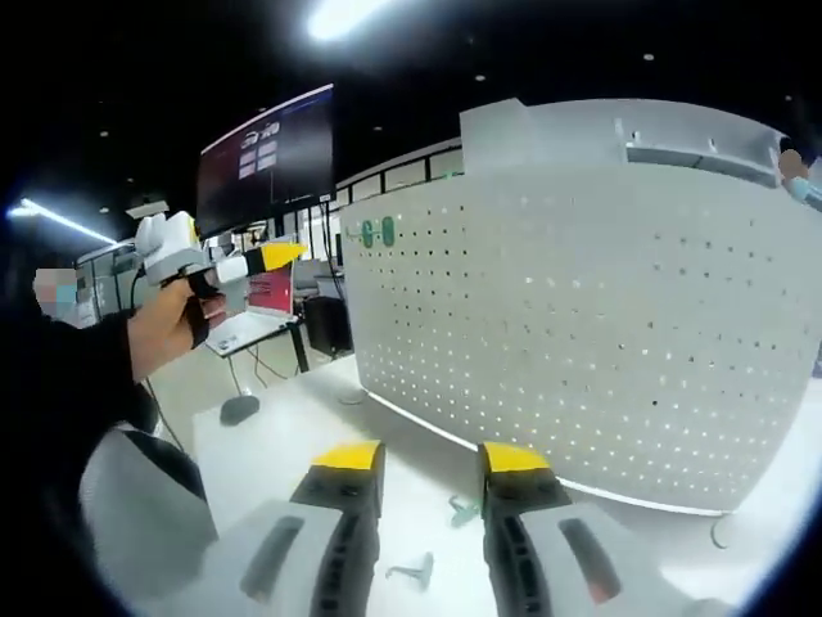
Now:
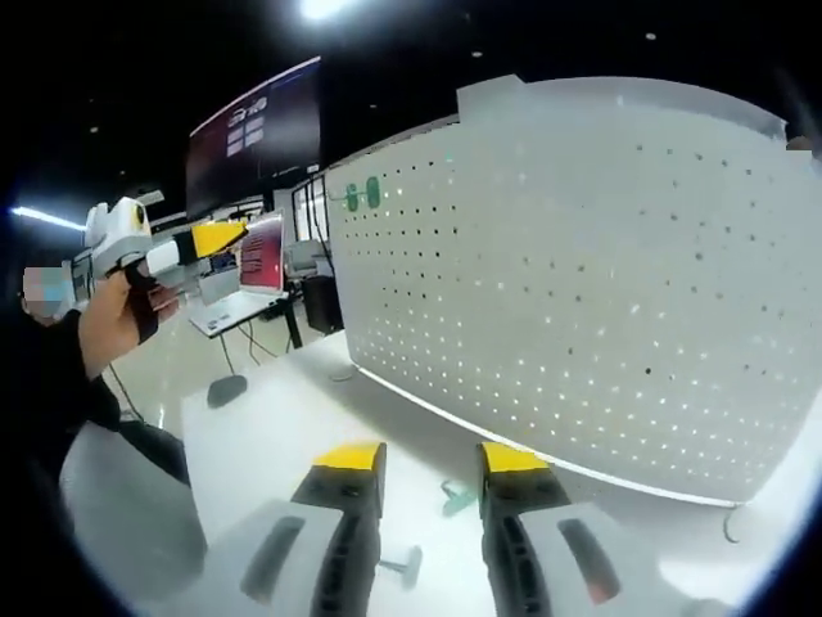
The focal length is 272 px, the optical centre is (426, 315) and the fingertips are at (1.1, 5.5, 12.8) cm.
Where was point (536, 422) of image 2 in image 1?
[534, 443]
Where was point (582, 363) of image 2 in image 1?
[575, 392]
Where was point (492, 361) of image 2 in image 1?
[495, 390]
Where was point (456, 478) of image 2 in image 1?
[462, 494]
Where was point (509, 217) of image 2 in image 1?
[513, 262]
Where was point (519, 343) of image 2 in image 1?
[520, 374]
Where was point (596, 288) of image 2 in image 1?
[588, 328]
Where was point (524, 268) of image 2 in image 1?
[525, 308]
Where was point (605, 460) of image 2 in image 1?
[597, 476]
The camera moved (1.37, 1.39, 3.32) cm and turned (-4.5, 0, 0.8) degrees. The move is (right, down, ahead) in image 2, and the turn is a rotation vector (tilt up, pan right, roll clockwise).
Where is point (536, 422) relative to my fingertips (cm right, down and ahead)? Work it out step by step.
Same point in image 1: (534, 443)
Lens distortion: too large to triangulate
Estimated depth ≈ 27.1 cm
Right of the camera ≈ 12.3 cm
Down from the camera ≈ 12.0 cm
Offset = (right, down, depth) − fingertips = (12.3, 12.0, 27.1) − (1.1, 5.5, 12.8) = (11.2, 6.5, 14.3) cm
Would the fingertips close on that exact spot? no
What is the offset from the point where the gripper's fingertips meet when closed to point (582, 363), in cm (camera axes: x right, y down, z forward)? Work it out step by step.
Same point in image 1: (575, 392)
Lens distortion: too large to triangulate
Estimated depth ≈ 21.7 cm
Right of the camera ≈ 14.3 cm
Down from the camera ≈ 4.4 cm
Offset = (right, down, depth) − fingertips = (14.3, 4.4, 21.7) − (1.1, 5.5, 12.8) = (13.2, -1.1, 8.9) cm
Would the fingertips close on that exact spot? no
